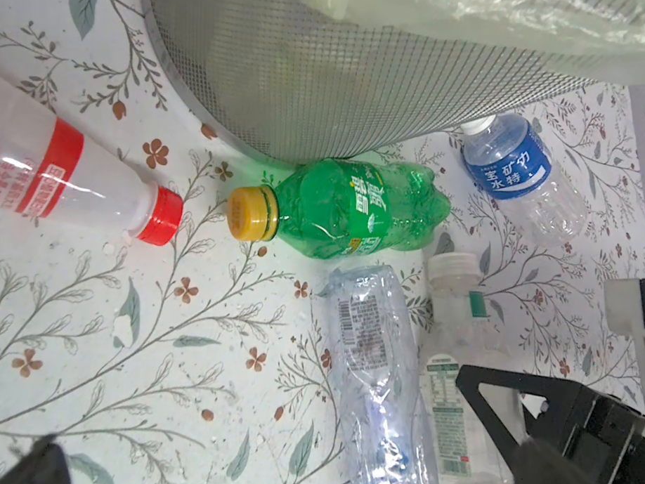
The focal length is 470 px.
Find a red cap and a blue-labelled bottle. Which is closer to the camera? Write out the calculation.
Red cap: pixel (161, 225), depth ≈ 25.3 cm
Blue-labelled bottle: pixel (508, 161), depth ≈ 41.4 cm
Compare the depths: 25.3 < 41.4
Closer: red cap
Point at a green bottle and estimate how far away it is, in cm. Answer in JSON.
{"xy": [344, 208], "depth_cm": 28.8}
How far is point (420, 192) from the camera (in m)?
0.322
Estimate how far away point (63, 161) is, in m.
0.214
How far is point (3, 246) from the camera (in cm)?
23.3
